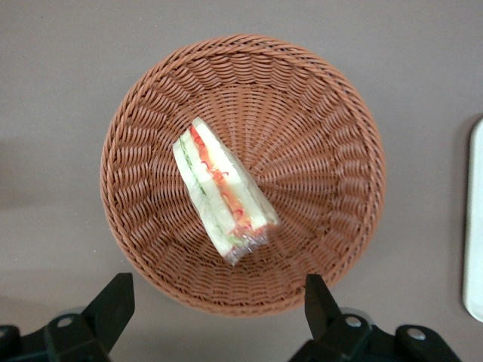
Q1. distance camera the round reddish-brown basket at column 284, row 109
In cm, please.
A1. 32.5 centimetres

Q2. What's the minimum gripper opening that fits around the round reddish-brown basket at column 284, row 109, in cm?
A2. 28.8 centimetres

